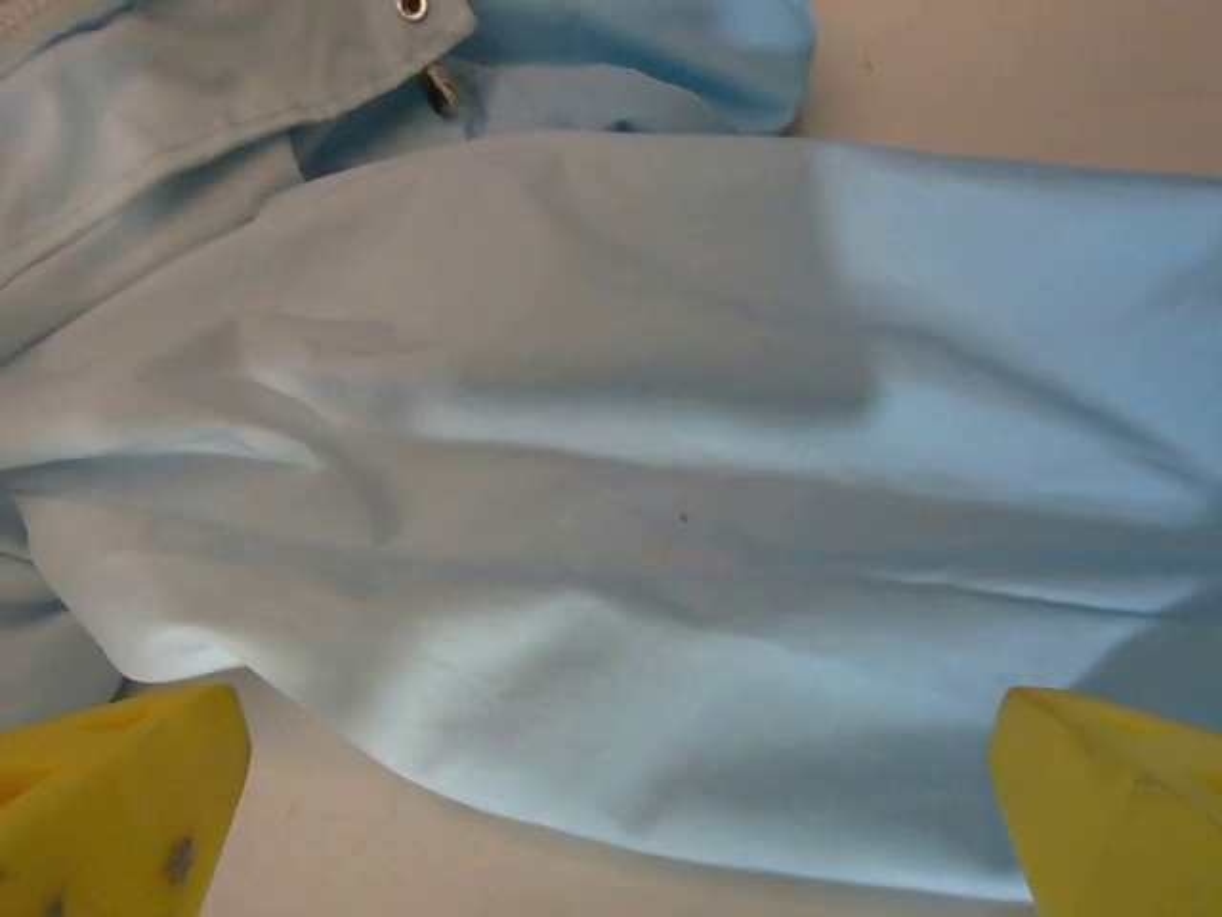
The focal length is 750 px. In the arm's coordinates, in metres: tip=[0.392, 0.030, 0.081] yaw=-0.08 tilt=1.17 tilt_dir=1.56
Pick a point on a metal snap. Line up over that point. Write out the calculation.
Metal snap: at (440, 86)
Going straight down, the gripper lands at: (671, 837)
Error right in the picture ≈ -0.069 m
Error up in the picture ≈ 0.246 m
Picture right, in the arm's axes = (cos(yaw), sin(yaw)) = (cos(-0.08), sin(-0.08)) = (0.997, -0.080)
Picture up, in the arm's axes = (-sin(yaw), cos(yaw)) = (0.080, 0.997)
Move = error right × picture right + error up × picture up = -0.069 × (0.997, -0.080) + 0.246 × (0.080, 0.997) = (-0.049, 0.251) m
Target = tip + move = (0.392, 0.030) + (-0.049, 0.251) = (0.343, 0.281) m
Distance to move = √((-0.049)² + 0.251²) = 0.256 m
Lined up already (within 0.02 m)? 0.256 ≥ 0.02, so no
